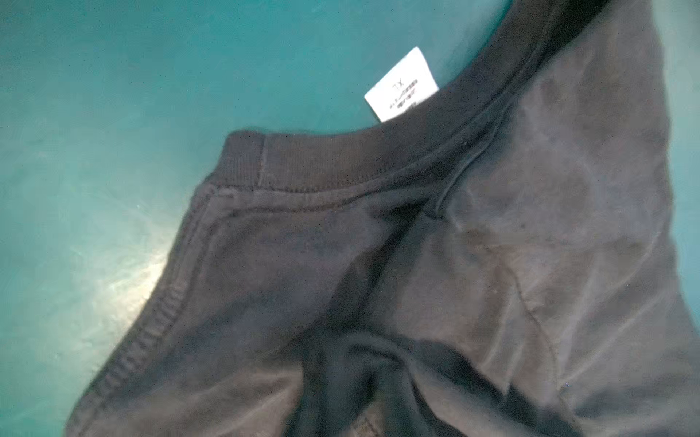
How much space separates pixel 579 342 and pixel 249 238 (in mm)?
165

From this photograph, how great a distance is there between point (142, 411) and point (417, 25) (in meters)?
0.18

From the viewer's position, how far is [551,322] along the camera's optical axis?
0.373 ft

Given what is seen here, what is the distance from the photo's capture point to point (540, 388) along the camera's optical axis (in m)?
0.12

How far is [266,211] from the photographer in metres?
0.10

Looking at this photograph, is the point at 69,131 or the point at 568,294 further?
the point at 568,294

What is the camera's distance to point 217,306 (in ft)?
0.32

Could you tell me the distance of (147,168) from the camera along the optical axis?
3.60 inches

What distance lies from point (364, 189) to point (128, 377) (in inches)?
4.50

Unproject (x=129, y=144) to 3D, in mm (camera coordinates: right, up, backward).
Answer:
(-79, 28, -89)

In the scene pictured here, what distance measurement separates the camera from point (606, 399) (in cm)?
13.7

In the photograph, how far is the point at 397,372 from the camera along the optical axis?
90 millimetres

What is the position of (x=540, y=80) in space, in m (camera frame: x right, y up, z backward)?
(0.082, 0.058, -0.103)

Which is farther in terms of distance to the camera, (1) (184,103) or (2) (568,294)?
(2) (568,294)

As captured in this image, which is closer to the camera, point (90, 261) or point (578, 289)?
point (90, 261)

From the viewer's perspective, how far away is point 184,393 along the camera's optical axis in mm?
95

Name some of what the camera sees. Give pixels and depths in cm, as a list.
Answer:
- collar (333, 158): 10.1 cm

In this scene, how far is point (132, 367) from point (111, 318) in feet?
0.07
